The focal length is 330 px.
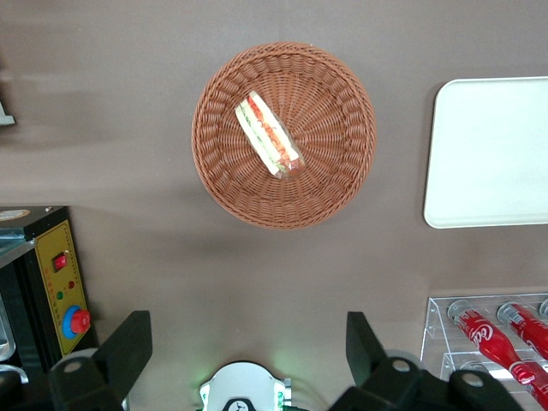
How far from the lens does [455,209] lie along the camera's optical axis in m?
0.628

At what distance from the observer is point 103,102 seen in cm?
55.6

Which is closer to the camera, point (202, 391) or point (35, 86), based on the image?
point (35, 86)

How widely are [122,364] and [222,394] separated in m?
0.620

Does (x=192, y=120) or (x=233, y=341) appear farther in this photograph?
(x=233, y=341)

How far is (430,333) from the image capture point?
71.2 cm

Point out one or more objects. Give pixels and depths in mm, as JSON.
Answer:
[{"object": "sandwich", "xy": [268, 134], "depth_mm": 485}, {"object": "basket", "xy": [342, 183], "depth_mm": 574}, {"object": "tray", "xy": [489, 154], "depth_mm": 598}]

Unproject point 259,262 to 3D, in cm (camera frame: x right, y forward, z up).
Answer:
(-3.4, 65.2, -10.3)

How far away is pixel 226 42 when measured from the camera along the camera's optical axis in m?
0.534

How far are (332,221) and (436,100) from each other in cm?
27.5

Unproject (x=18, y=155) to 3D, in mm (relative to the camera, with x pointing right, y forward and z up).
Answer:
(-452, 579, 96)

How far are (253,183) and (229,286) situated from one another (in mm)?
220

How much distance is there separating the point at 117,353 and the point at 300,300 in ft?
1.934

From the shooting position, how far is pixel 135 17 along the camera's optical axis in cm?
52.0

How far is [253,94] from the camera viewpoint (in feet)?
1.713

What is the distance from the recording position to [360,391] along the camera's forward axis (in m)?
0.086

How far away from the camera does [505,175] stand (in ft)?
2.005
